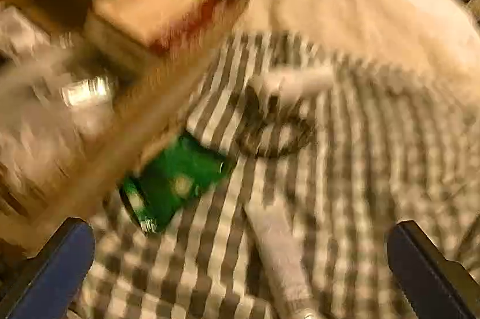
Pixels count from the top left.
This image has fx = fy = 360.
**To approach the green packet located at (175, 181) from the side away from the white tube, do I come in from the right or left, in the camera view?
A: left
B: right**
A

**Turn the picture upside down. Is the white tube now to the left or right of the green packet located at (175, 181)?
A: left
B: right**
A

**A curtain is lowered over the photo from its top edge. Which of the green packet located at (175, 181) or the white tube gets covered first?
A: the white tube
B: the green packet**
B

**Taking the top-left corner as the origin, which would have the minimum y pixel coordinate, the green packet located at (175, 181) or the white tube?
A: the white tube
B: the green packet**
B

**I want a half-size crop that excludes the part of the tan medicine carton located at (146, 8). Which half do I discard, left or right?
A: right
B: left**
B

